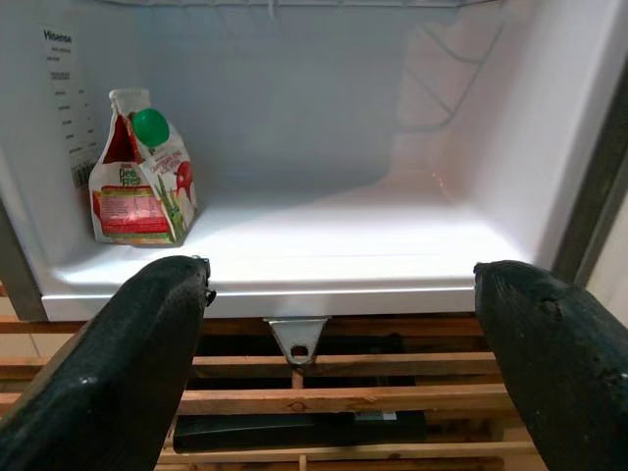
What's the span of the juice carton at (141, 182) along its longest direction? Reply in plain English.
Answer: The length of the juice carton at (141, 182) is about 4.9 inches.
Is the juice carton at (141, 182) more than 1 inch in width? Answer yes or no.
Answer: Yes
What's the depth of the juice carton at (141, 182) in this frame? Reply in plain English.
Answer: Seen from the camera, the juice carton at (141, 182) lies at a depth of 12.2 inches.
